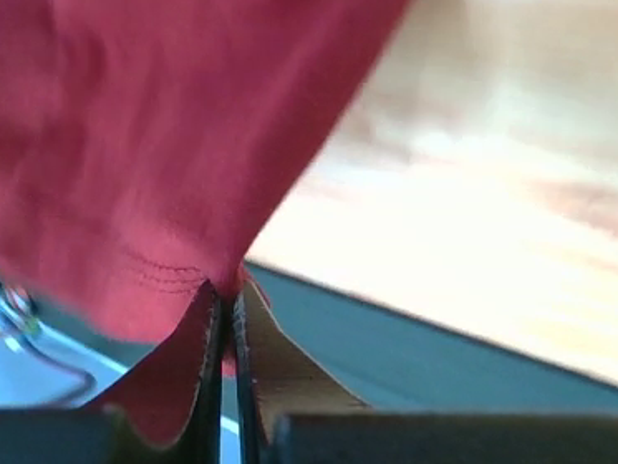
Seen from the camera, point column 317, row 352 lies at a depth of 27.8cm.
Of point column 274, row 47 and point column 285, row 287, the camera is farther from point column 285, row 287.
Out of point column 524, row 236 and point column 12, row 299, the one further from the camera is point column 12, row 299.
Point column 615, row 77 appears at a camera distance of 15.9cm.
The distance from the camera to point column 322, row 282 is 25.5cm.
